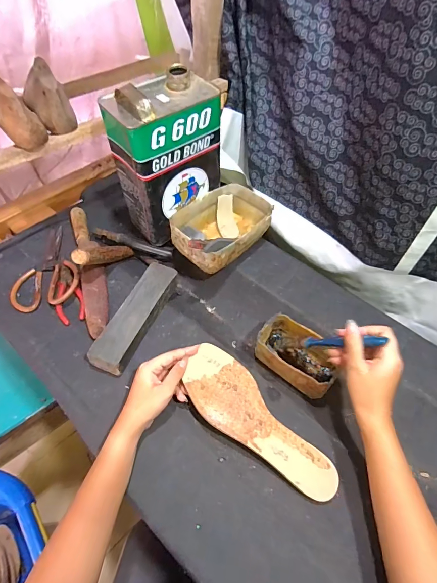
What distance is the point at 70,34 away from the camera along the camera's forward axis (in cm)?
88.0

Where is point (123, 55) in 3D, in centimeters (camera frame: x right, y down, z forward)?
(-26.1, -64.5, 92.5)

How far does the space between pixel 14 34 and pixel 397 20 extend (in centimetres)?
87.6

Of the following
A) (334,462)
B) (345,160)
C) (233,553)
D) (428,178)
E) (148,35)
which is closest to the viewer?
(233,553)

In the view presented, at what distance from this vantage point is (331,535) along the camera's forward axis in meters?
0.37

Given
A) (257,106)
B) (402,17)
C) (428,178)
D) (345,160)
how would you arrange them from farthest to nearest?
(257,106)
(345,160)
(428,178)
(402,17)

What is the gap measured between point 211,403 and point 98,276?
300 mm

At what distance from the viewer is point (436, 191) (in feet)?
1.79

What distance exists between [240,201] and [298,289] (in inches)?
8.50

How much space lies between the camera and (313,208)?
76.0 centimetres

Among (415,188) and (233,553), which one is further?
(415,188)

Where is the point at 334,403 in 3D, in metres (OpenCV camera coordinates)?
(0.174, 0.169, 0.495)

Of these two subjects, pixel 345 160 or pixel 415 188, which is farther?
pixel 345 160

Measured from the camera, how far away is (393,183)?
1.896 ft

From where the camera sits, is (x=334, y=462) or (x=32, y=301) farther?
(x=32, y=301)

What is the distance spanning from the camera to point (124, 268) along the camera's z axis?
2.020ft

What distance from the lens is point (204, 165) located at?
59.1 centimetres

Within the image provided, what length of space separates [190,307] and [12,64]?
0.82 m

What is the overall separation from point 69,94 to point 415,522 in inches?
33.01

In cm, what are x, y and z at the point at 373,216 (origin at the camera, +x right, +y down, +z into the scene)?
(29.2, -14.1, 63.5)

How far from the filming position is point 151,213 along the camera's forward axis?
0.58m

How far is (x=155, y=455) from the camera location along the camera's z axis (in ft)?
1.36

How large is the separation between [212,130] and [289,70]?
9.76 inches
